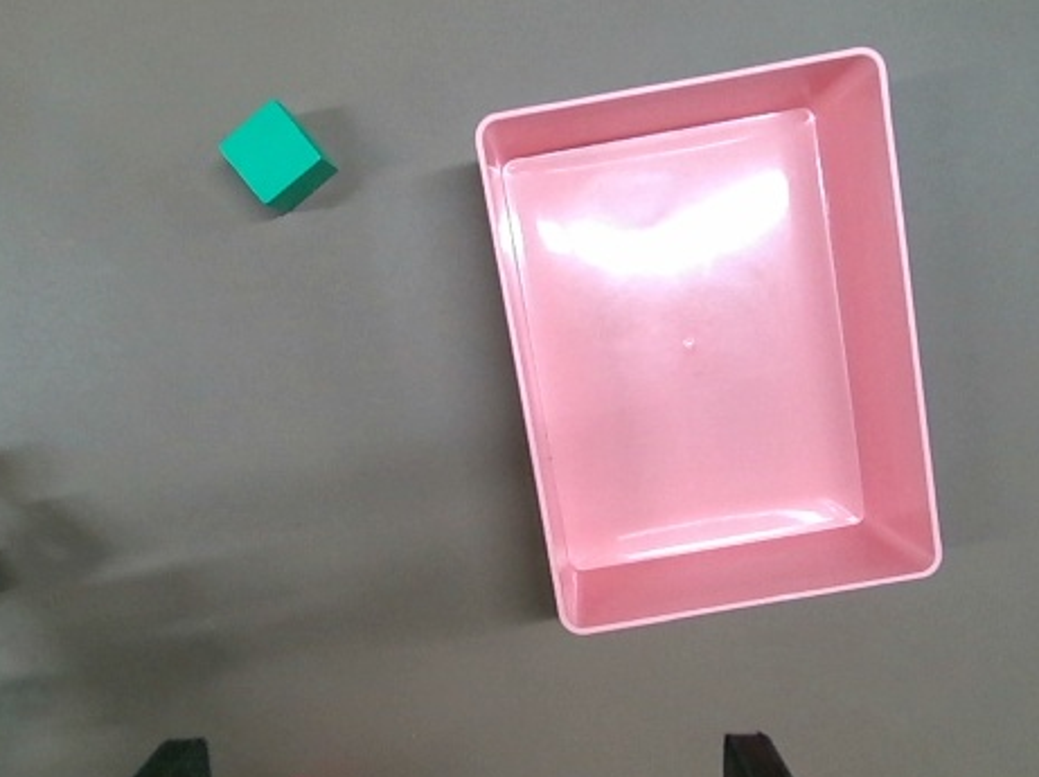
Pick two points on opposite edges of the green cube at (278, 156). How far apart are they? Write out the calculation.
Actual size ≈ 5.0 cm
Edges: (248, 183), (306, 133)
Size in pixels = √((306 - 248)² + (183 - 133)²) = 77 px
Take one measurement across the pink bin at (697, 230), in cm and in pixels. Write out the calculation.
Actual size ≈ 32.3 cm
Edges: (677, 84), (765, 599)
Size in pixels = √((765 - 677)² + (599 - 84)²) = 522 px
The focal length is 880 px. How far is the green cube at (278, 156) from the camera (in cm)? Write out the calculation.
Distance = focal length × actual size / size in pixels = 880 × 5.0 / 77 = 57.1 cm
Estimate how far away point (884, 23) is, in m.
0.59
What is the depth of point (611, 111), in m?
0.53
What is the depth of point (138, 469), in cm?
64.1
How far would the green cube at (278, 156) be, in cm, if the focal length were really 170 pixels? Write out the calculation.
Distance = focal length × actual size / size in pixels = 170 × 5.0 / 77 = 11.0 cm
